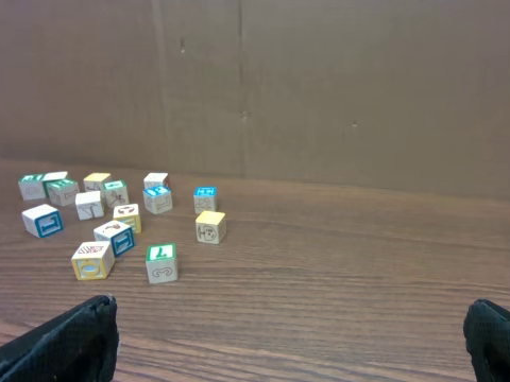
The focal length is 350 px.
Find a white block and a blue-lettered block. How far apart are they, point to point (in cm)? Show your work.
White block: at (87, 201), depth ≈ 47.7 cm
Blue-lettered block: at (43, 222), depth ≈ 43.7 cm
Difference across the image ≈ 4.2 cm
Depth difference = 47.7 − 43.7 = 4.0 cm
Straight-line distance = √(difference across the image² + depth difference²) = √(4.2² + 4.0²) = 5.8 cm
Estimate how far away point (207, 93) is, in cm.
59.3
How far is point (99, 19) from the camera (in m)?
0.559
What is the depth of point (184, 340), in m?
0.312
